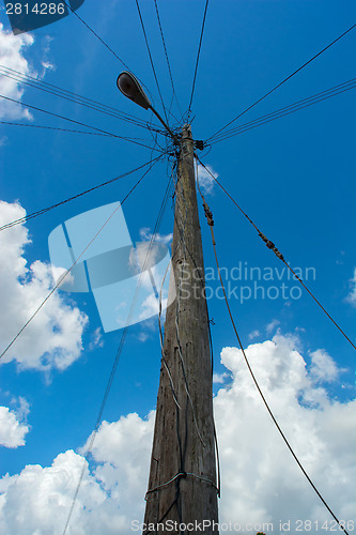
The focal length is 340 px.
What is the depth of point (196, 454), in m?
3.268
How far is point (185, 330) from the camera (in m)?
4.080
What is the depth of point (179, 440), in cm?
332.8
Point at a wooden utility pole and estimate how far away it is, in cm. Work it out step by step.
Location: (185, 381)
Opposite edges: (182, 532), (188, 127)
Apparent span = sqrt((188 - 182)**2 + (532 - 127)**2) = 405 px
Actual span ~ 418.9 cm
Depth = focal length * actual span / apparent span = 340 * 418.9 / 405 = 351.7 cm
